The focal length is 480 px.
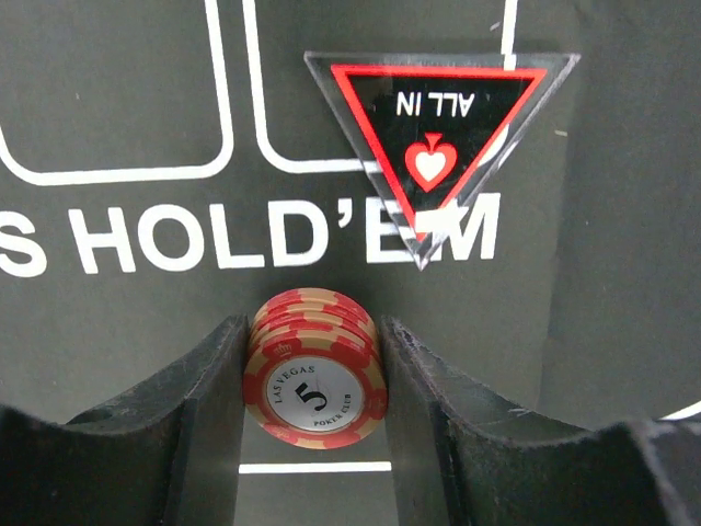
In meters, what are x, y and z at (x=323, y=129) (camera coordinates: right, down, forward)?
(-0.008, -0.039, 0.138)

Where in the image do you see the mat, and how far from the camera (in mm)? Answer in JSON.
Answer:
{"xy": [613, 274], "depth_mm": 162}

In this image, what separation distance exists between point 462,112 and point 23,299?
15.6 cm

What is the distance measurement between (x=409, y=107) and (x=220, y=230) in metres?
0.068

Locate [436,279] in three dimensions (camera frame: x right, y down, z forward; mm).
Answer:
(28, 6, 161)

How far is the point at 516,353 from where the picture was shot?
17.5cm

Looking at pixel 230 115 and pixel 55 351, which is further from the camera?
pixel 55 351

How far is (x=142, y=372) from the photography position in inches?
6.79

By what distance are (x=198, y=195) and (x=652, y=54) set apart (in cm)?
13.4

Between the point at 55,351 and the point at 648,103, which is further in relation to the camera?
the point at 55,351

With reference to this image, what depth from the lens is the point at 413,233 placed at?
0.152 metres

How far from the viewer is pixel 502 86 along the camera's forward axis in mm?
131

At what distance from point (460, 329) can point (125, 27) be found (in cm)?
13.9

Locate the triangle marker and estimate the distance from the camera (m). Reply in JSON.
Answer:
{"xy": [433, 143], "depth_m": 0.136}

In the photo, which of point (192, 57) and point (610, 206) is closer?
point (192, 57)

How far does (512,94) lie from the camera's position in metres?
0.133

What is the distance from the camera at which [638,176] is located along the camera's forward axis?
0.149m

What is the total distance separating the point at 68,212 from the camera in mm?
145

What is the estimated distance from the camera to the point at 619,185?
149 millimetres
